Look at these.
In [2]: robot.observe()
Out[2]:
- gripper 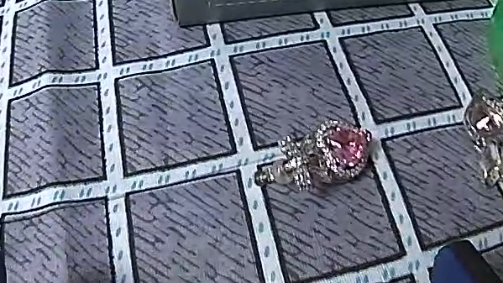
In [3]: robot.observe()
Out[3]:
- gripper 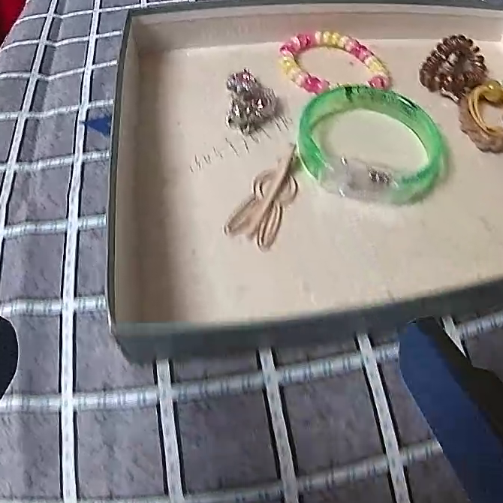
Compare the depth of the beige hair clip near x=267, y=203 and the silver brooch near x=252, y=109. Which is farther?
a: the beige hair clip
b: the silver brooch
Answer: b
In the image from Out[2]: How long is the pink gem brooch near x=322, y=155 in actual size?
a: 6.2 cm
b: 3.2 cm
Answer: b
